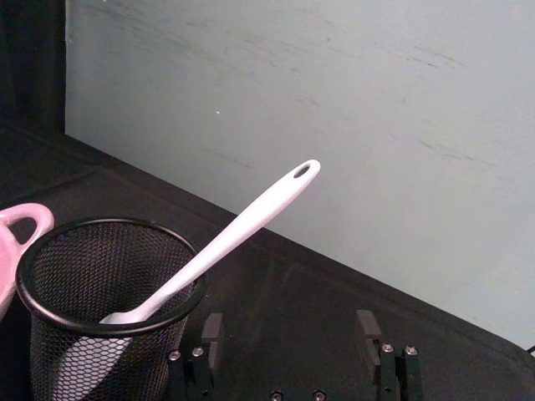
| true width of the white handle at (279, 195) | 0.5 in |
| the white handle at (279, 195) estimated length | 5.0 in |
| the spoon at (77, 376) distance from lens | 5.8 in |
